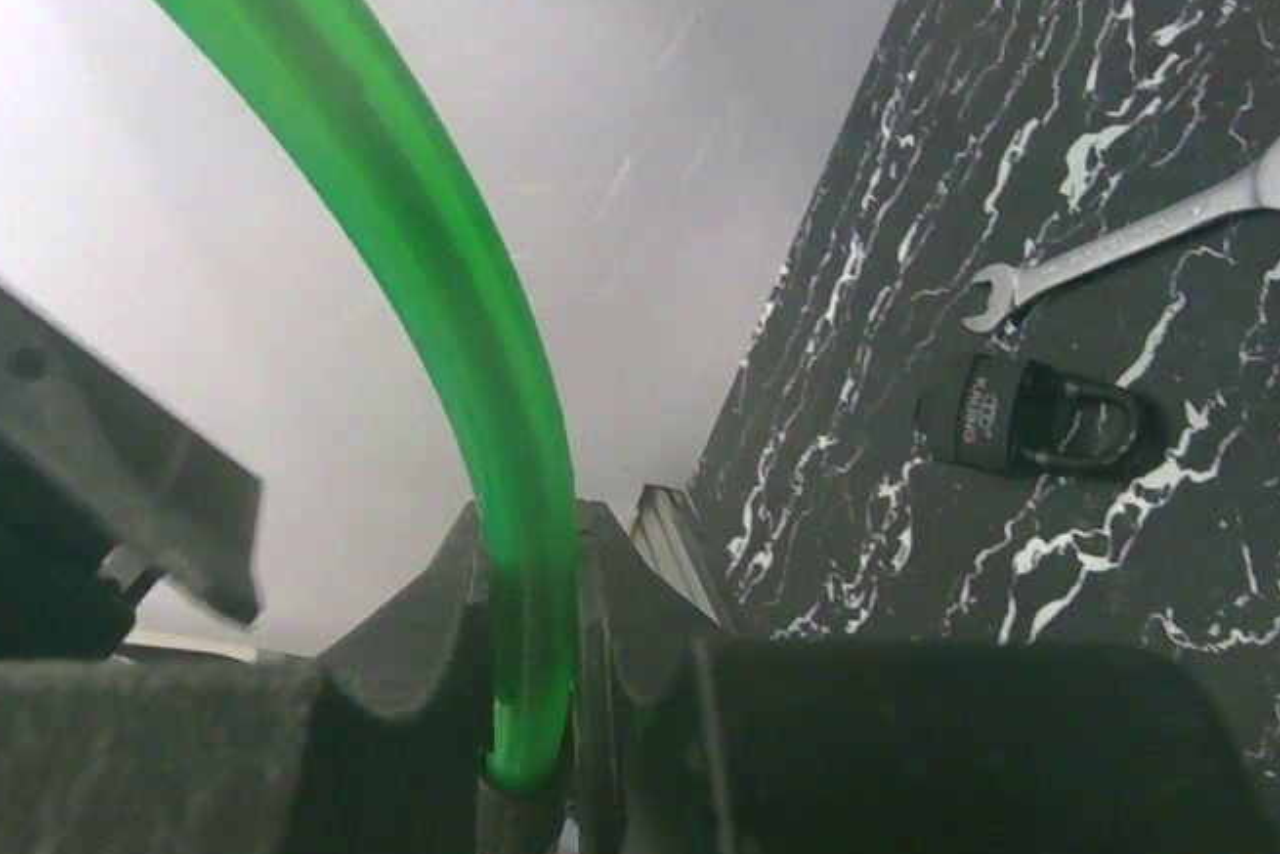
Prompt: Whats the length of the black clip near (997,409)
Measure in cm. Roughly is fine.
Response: Roughly 11 cm at its longest.

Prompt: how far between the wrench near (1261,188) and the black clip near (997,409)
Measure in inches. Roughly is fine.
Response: Roughly 5 in in a straight line.

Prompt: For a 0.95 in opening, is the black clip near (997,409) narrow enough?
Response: Nope

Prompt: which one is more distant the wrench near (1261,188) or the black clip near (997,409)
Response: The farther one is the black clip.

